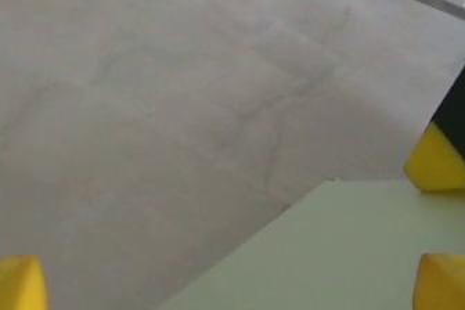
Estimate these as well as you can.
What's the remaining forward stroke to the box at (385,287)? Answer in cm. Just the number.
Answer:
8.0
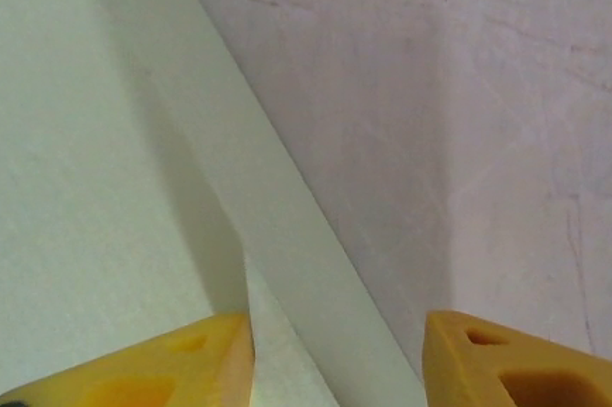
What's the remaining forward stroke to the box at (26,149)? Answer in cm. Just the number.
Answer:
2.0
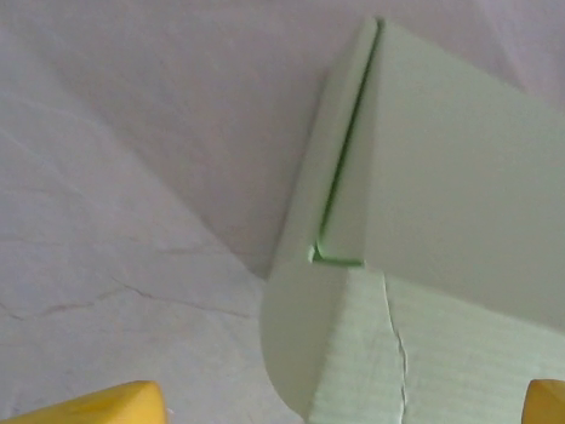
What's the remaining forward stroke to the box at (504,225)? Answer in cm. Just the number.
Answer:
6.8
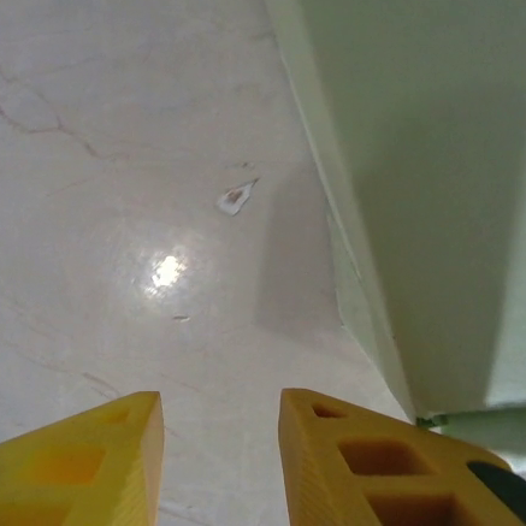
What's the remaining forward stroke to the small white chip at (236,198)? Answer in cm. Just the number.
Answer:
3.5
